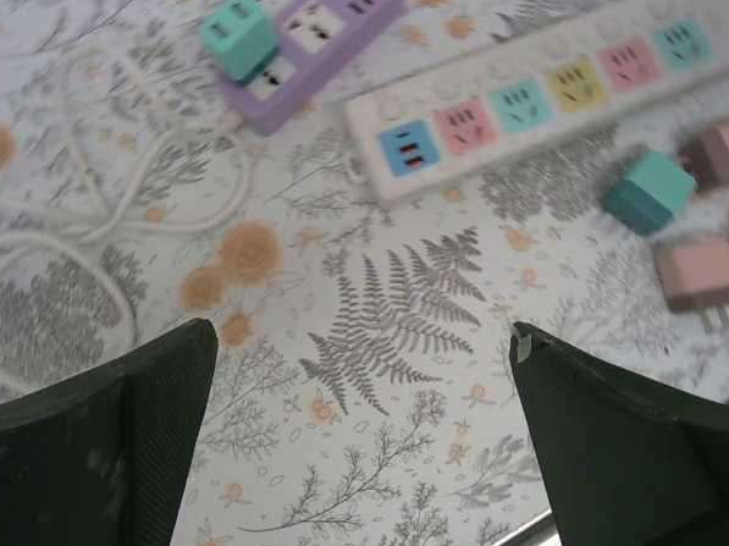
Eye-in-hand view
| farther from lens, the purple socket strip at (x=331, y=18) or the teal plug at (x=242, y=34) | The purple socket strip |
| depth to point (x=490, y=539) | 31.5 cm |
| distance camera to the white socket strip at (x=545, y=92) | 33.2 cm |
